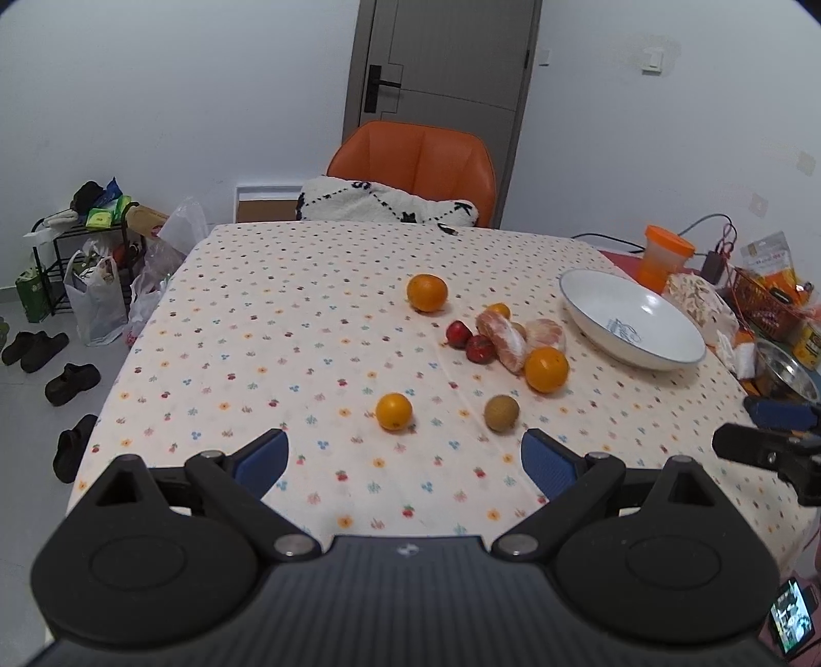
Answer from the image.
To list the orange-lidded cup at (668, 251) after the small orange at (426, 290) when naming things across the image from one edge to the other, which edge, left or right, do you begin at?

left

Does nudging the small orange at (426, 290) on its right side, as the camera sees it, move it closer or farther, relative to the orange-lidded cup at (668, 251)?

farther

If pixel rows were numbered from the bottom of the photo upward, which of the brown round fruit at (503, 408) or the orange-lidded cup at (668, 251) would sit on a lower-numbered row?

the brown round fruit

